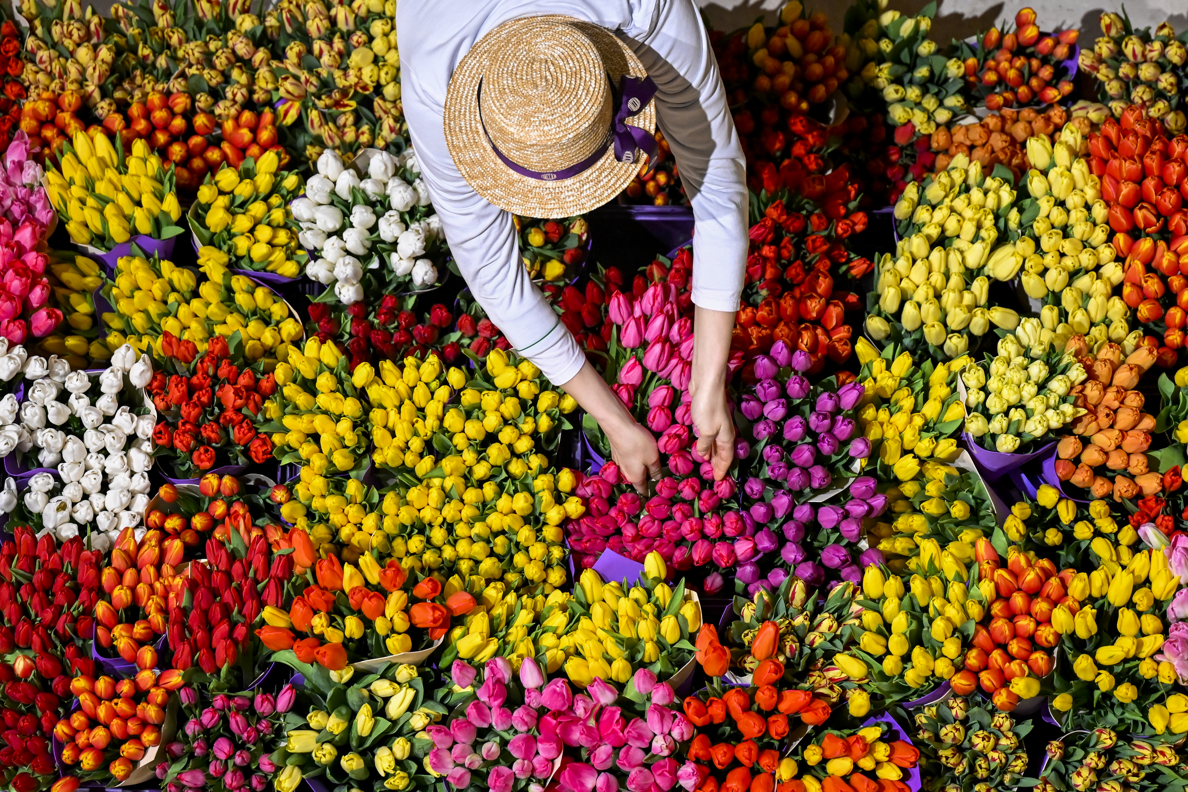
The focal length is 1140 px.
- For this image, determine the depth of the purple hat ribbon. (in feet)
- 5.3 ft
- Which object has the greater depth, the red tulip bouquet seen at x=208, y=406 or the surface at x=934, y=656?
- the red tulip bouquet seen at x=208, y=406
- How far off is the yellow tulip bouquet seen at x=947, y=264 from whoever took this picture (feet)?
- 7.5 ft
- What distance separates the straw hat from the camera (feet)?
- 4.9 ft
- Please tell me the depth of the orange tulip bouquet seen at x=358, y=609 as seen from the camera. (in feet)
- 6.3 ft
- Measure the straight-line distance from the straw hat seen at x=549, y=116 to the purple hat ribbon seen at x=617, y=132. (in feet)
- 0.5 ft
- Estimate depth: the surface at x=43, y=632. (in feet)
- 6.3 ft
